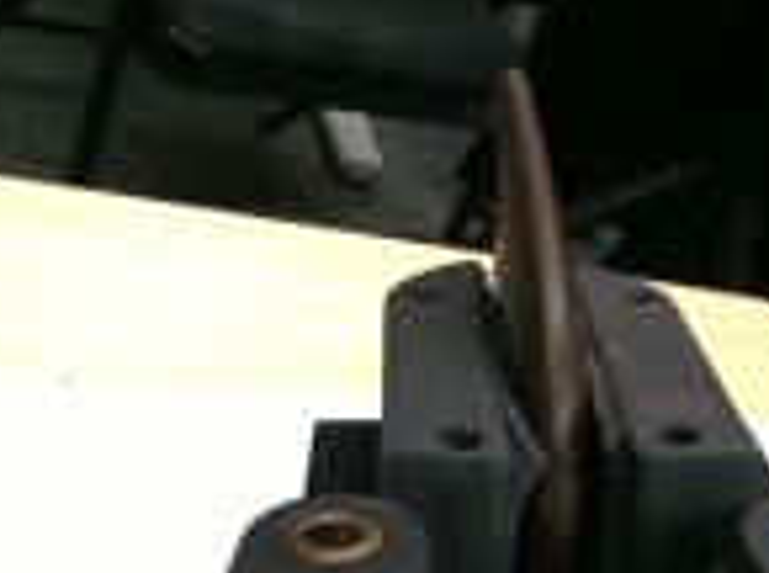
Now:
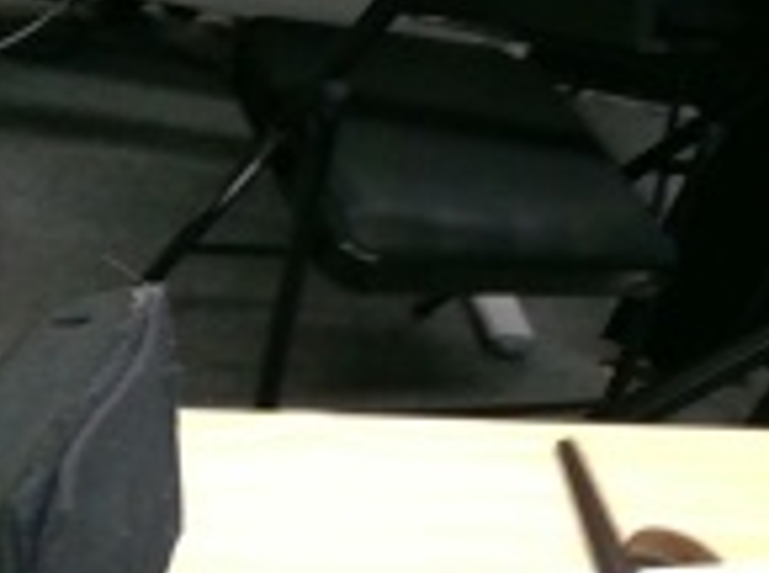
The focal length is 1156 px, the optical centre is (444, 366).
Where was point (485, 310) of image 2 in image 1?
[334, 131]
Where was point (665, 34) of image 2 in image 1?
out of view
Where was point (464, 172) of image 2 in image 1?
out of view
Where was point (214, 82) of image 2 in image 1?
out of view
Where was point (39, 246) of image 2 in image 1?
out of view
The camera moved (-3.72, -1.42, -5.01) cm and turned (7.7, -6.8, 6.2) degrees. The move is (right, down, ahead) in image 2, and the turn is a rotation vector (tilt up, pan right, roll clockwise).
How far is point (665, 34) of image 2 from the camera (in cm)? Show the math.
Same point in image 1: out of view, so can't triangulate
Estimated depth ≈ 102.8 cm
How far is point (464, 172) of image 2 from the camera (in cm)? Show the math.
Same point in image 1: out of view, so can't triangulate
Estimated depth ≈ 107.3 cm
